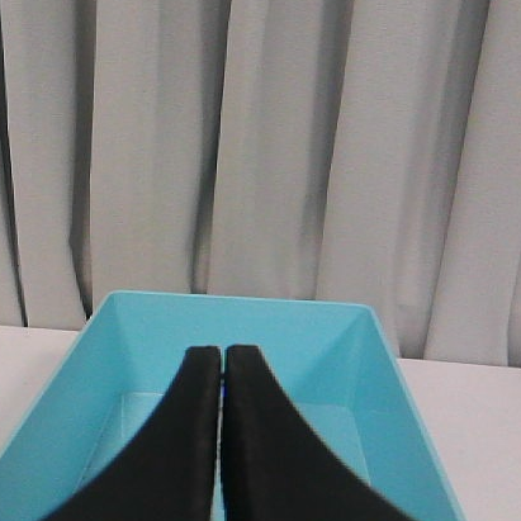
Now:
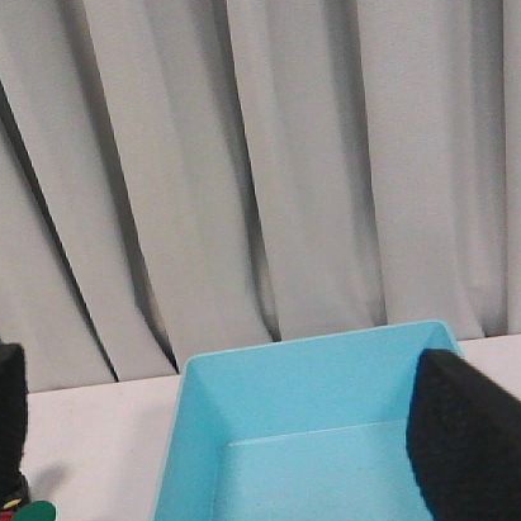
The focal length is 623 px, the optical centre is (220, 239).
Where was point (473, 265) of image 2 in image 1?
[405, 282]
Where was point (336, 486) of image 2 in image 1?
hidden
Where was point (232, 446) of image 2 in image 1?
[131, 397]
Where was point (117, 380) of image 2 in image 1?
[25, 325]
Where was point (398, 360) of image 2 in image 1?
[318, 340]
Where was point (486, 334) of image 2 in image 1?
[402, 354]
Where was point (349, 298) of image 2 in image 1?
[281, 288]
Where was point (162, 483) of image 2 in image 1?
[57, 374]
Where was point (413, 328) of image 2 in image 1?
[340, 310]
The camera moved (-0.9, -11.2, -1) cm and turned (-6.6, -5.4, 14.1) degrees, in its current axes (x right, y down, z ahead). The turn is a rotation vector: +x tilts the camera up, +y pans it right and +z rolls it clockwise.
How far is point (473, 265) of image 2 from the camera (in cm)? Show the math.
Match in image 1: (405, 282)
Lens distortion: small
Without the rotation = (405, 282) rotated by (6.6, 5.4, -14.1) degrees = (467, 156)
Shift in y = 156 − 265 = -109 px
Pixels from centre = 156 − 239 = -83 px
Depth = (focal length × move down − pixels from centre × move ahead) ÷ shift = (623 × (-11.2) − (-83) × (-1)) ÷ (-109) = (-6977.6 − 83) ÷ (-109) = -7060.6 ÷ (-109) = 64.8 cm
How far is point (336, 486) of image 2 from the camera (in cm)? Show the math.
Match in image 1: hidden, so can't triangulate
Depth ≈ 52.9 cm
